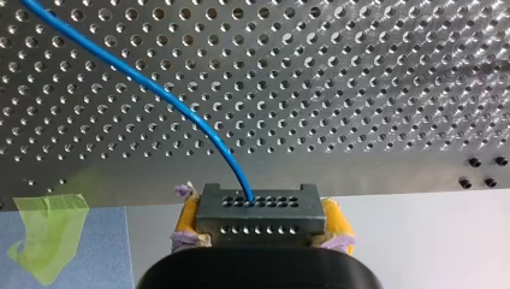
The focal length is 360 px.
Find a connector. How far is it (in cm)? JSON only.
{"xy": [258, 208], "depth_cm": 12.6}
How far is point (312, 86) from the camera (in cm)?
32.1
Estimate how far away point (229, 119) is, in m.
0.336
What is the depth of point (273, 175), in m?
0.380
